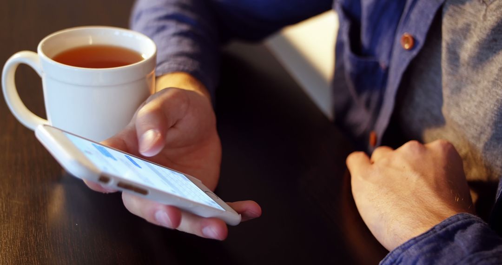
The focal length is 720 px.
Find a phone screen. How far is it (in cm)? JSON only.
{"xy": [142, 171], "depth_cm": 45.3}
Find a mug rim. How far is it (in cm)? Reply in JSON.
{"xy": [95, 27], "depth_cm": 55.5}
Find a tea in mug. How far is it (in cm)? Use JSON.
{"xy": [98, 56], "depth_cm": 54.4}
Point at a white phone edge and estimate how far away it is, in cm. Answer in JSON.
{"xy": [136, 189], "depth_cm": 41.3}
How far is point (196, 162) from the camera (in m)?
0.543
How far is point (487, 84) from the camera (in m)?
0.593
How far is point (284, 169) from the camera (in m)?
0.577
